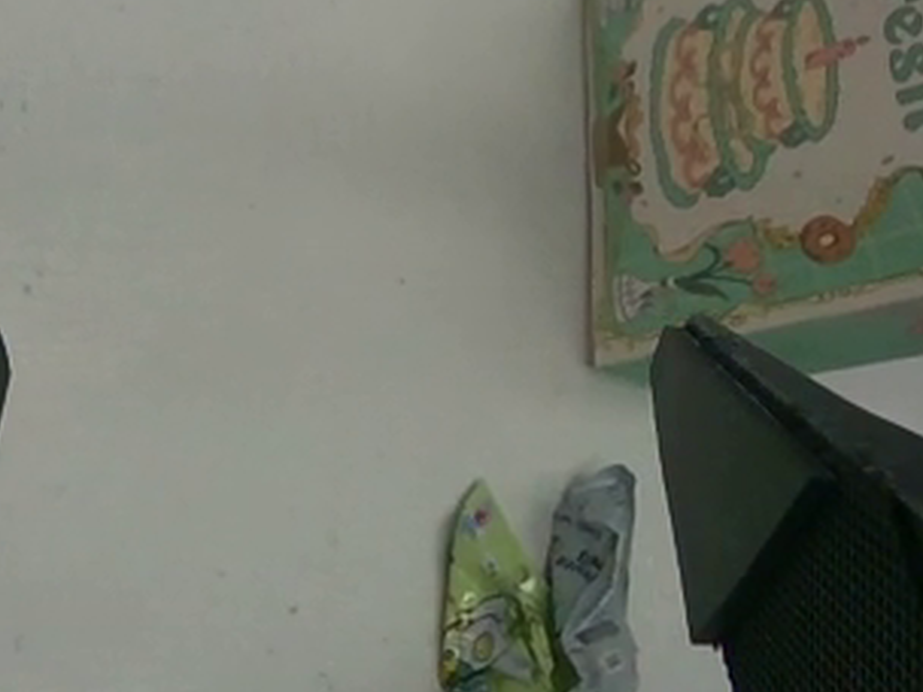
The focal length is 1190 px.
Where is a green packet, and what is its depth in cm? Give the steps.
Pixel: (496, 641)
Endpoints: (442, 639), (548, 628)
Size in pixels = sqrt((548 - 442)**2 + (639 - 628)**2) = 107 px
Actual size ~ 3.9 cm
Depth = focal length * actual size / size in pixels = 1190 * 3.9 / 107 = 43.4 cm
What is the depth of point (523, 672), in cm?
43.0
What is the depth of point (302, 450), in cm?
41.5
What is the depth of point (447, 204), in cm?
49.6
